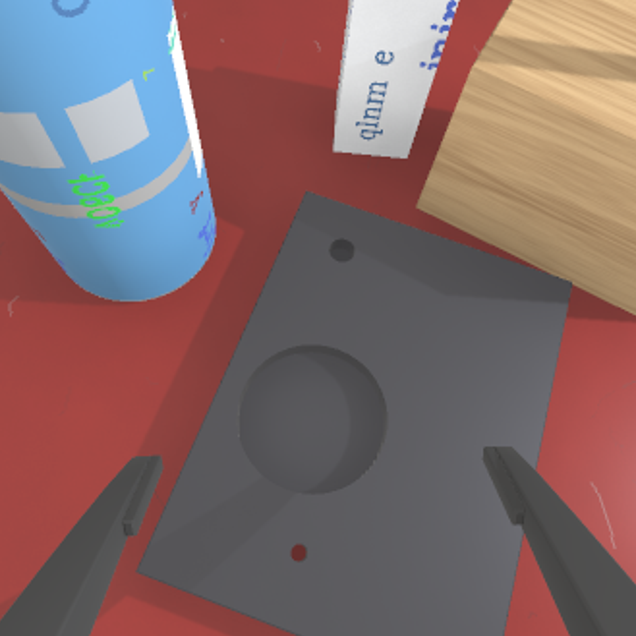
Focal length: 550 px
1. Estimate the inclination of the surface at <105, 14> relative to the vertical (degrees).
0°
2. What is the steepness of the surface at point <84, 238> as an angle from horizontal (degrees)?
90°
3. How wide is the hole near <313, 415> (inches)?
1.7 in
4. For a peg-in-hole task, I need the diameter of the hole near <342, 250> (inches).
0.3 in
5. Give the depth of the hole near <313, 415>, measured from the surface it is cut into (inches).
0.3 in
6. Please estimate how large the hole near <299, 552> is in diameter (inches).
0.2 in
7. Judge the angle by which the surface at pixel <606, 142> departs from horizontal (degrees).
90°
